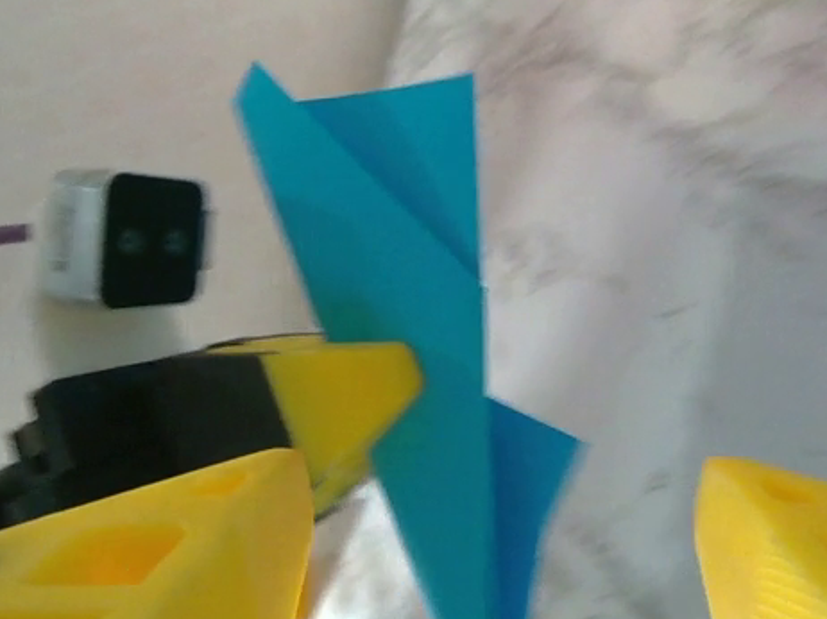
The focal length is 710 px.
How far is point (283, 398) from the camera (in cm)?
17.9
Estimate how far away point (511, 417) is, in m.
0.20
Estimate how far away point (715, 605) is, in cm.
8.8
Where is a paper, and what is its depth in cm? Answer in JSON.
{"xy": [367, 176], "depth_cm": 20.1}
